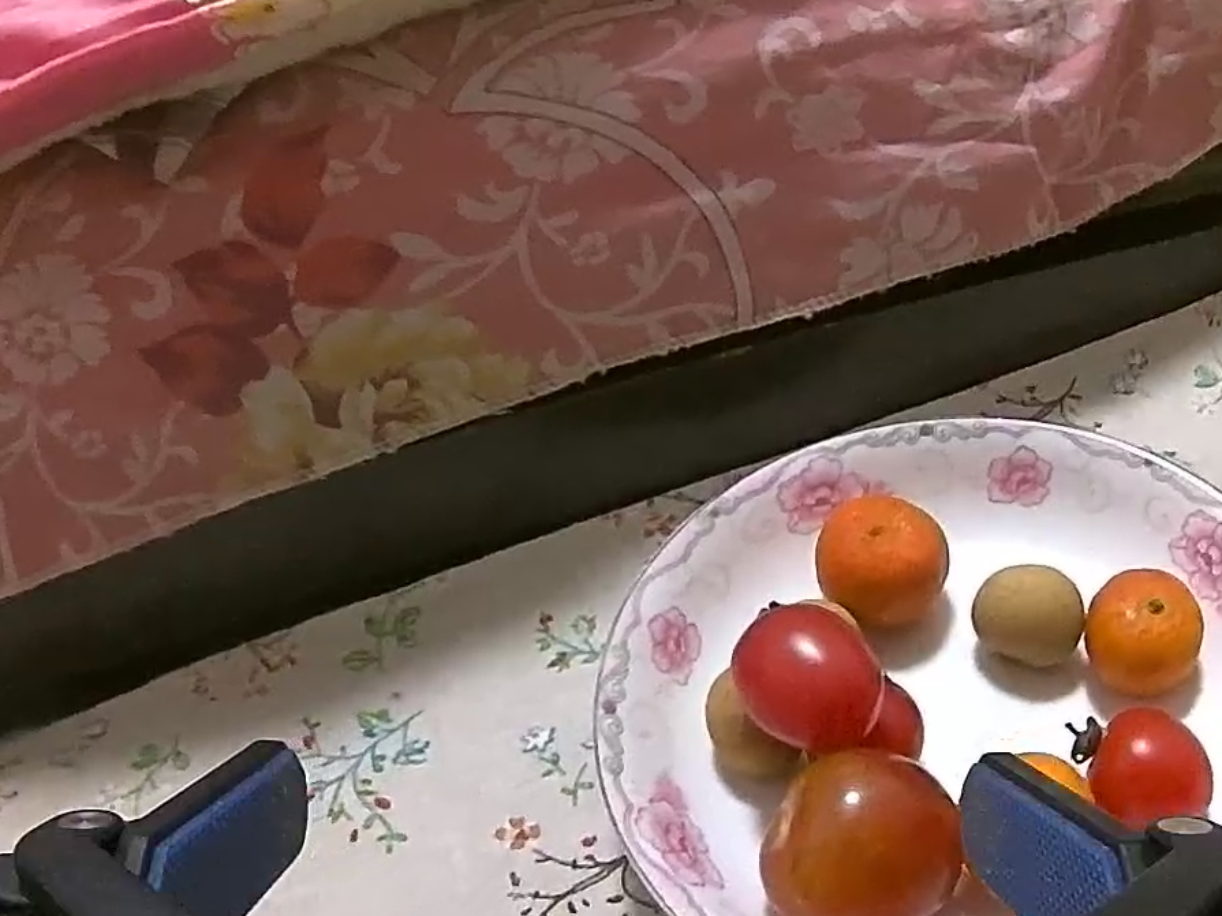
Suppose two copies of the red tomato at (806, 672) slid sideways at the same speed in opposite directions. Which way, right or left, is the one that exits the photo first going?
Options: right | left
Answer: right
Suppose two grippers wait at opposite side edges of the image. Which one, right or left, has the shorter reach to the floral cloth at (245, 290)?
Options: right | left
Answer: left
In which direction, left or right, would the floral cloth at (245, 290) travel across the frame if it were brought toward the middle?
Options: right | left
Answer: right
